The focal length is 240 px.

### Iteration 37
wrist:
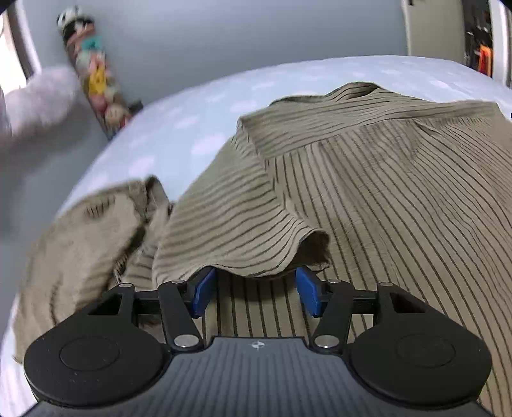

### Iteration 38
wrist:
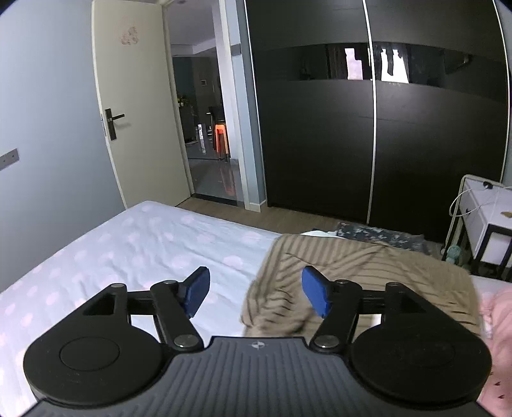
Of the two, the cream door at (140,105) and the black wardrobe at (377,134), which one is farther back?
The cream door
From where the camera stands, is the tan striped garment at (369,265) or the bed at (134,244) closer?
The tan striped garment
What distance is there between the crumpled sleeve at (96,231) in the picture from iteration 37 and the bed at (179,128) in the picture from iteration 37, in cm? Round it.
35 cm
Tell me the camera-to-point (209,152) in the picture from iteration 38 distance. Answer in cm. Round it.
306 cm
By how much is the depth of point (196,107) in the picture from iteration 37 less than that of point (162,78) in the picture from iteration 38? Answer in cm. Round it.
100 cm
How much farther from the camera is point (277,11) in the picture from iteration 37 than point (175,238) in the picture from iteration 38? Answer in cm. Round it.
31 cm
